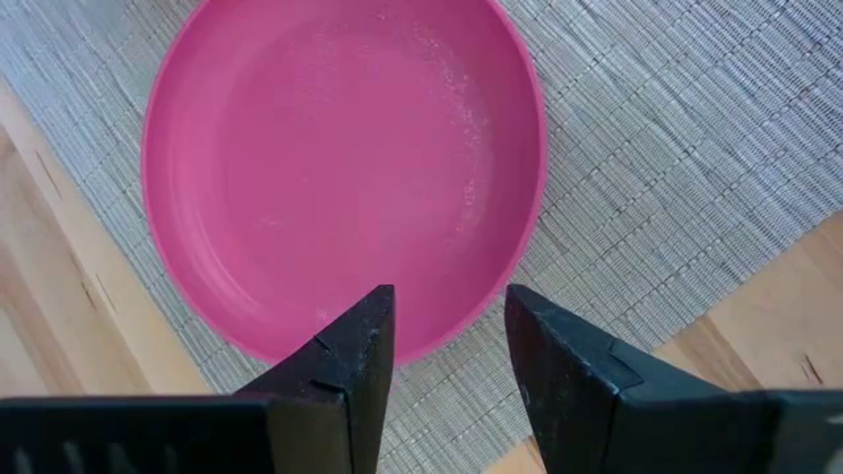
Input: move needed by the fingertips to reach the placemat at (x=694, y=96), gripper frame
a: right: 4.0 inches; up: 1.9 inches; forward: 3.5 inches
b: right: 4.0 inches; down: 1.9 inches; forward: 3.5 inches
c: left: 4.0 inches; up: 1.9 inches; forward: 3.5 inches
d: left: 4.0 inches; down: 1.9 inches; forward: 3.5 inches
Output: a: right: 4.0 inches; up: 1.9 inches; forward: 3.5 inches
